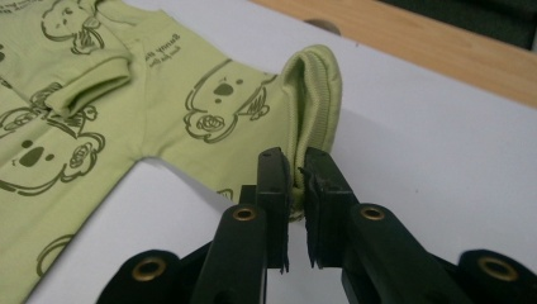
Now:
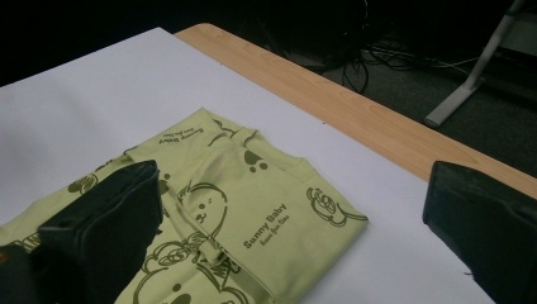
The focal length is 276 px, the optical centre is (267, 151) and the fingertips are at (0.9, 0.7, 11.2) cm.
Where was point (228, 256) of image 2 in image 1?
[82, 106]
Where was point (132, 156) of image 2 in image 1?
out of view
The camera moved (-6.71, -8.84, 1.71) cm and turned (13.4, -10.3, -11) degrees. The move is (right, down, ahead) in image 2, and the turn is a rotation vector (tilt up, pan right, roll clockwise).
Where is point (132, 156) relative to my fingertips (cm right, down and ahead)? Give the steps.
Match in image 1: out of view, so can't triangulate
Estimated depth ≈ 28.4 cm
Right of the camera = (x - centre x) * depth / focal length = (132 - 267) * 28.4 / 276 = -13.9 cm
Down from the camera = (y - centre y) * depth / focal length = (156 - 151) * 28.4 / 276 = 0.5 cm
From the fingertips = (right, down, depth) - fingertips = (-13.9, 0.5, 28.4) - (0.9, 0.7, 11.2) = (-14.8, -0.2, 17.2) cm
Would closing now pinch that exact spot? no
